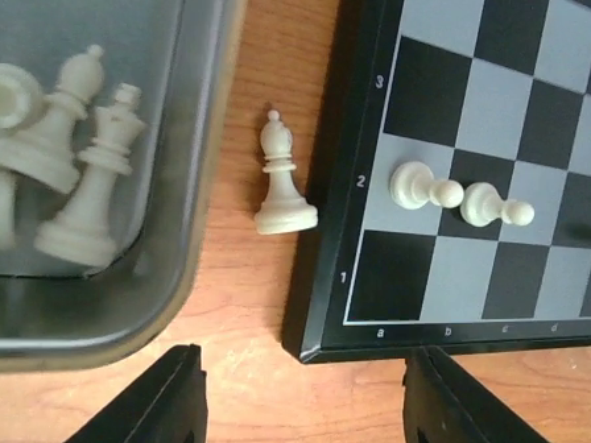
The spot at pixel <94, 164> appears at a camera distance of 12.6 centimetres.
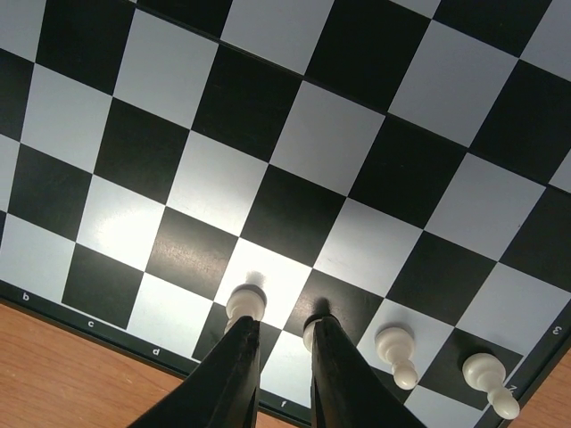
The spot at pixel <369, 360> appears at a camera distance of 14.9 centimetres.
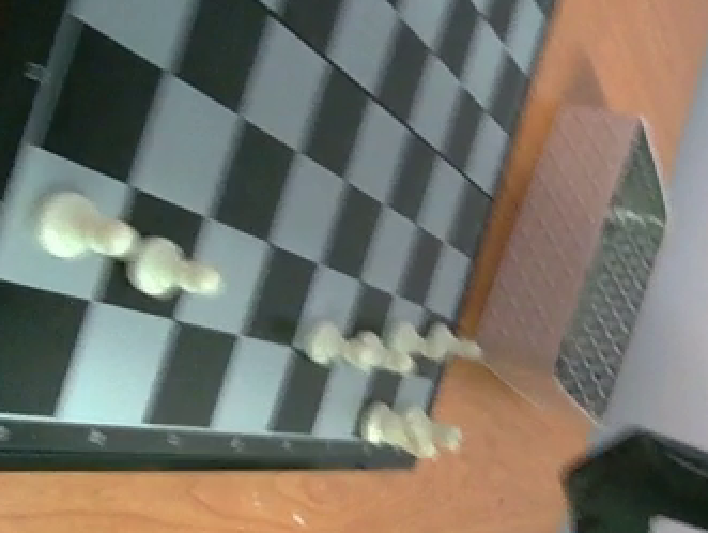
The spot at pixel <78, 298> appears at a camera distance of 21.9 centimetres.
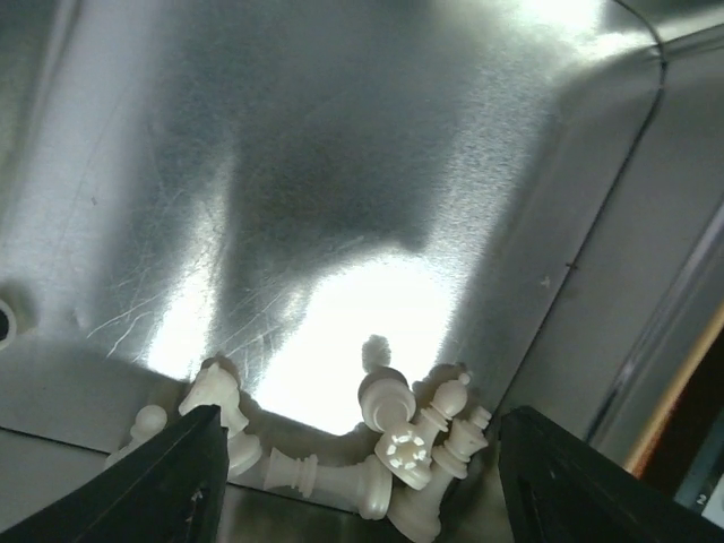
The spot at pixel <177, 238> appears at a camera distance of 12.4 centimetres.
